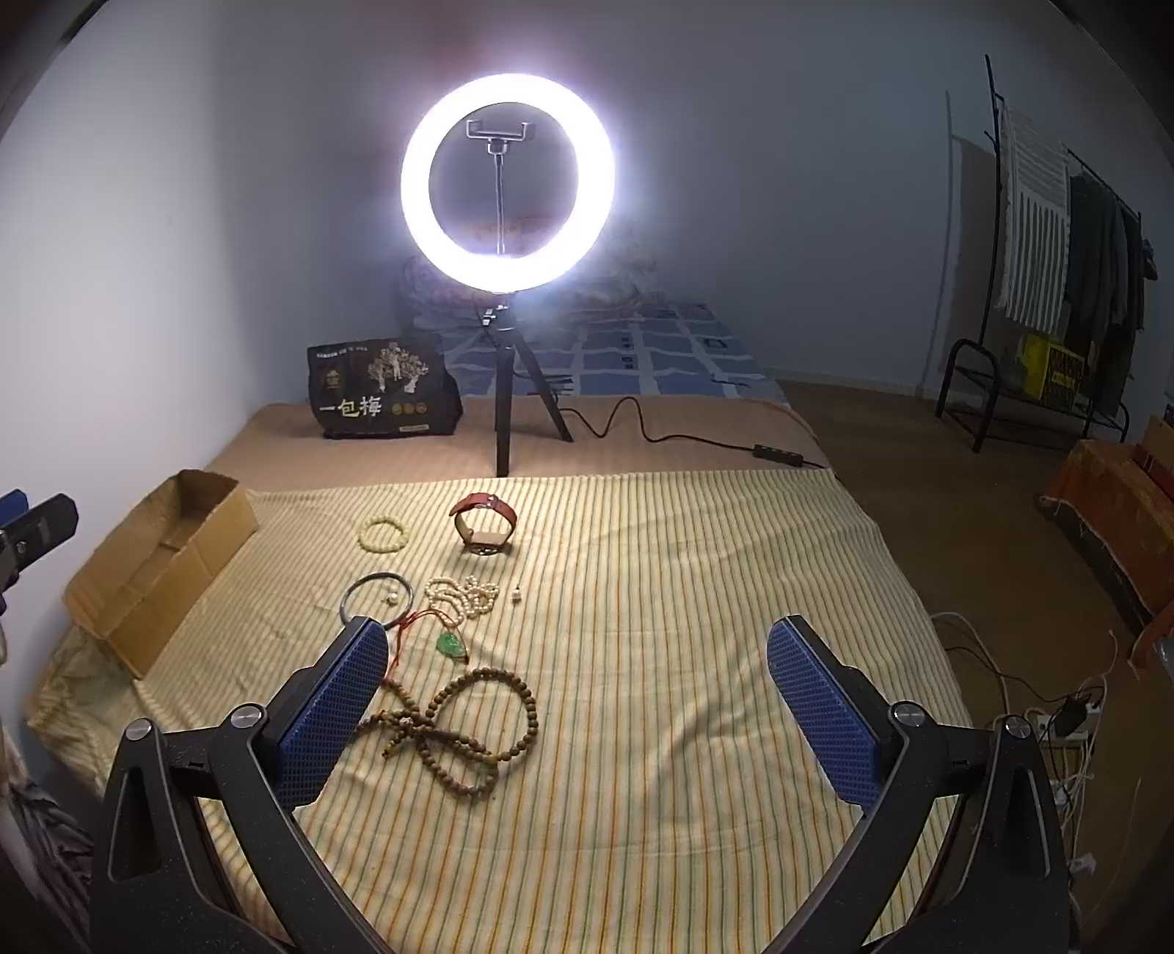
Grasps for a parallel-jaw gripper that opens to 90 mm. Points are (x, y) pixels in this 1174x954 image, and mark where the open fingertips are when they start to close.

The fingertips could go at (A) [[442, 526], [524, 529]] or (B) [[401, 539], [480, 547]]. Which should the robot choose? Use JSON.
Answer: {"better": "A", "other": "misses"}

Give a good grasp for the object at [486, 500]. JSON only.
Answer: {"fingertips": [[445, 533], [521, 515]]}

